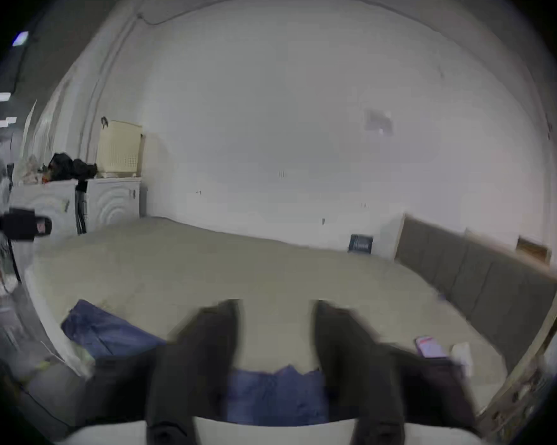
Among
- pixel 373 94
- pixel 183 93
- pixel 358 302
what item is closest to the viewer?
pixel 358 302

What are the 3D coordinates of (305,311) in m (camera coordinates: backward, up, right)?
(-0.519, -0.281, 0.085)

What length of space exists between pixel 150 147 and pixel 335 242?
5.965 ft

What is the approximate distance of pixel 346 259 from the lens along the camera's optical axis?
1037mm

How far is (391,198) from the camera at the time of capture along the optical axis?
1.155 metres

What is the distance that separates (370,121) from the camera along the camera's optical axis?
3.534 feet

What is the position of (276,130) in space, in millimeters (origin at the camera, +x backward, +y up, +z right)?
(-1174, 657, -12)

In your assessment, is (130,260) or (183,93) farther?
(183,93)

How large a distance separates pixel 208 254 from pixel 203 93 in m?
1.316

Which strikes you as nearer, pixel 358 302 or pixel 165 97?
pixel 358 302

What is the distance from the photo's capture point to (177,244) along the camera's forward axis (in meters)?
0.870

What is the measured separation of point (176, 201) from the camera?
4.491ft

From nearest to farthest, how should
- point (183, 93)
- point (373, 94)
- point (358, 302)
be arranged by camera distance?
point (358, 302) → point (373, 94) → point (183, 93)

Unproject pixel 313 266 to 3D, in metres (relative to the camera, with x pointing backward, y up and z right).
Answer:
(-0.889, -0.222, 0.177)

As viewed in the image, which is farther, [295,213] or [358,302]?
[295,213]

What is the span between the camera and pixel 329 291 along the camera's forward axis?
0.652 meters

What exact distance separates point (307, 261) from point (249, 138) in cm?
93.5

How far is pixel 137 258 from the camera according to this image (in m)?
0.617

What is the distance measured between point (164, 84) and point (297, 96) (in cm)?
132.5

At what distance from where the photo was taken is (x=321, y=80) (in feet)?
3.462

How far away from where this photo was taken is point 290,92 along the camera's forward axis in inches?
43.54

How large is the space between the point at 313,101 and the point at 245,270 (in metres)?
1.201

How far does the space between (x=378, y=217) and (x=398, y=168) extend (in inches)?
16.20
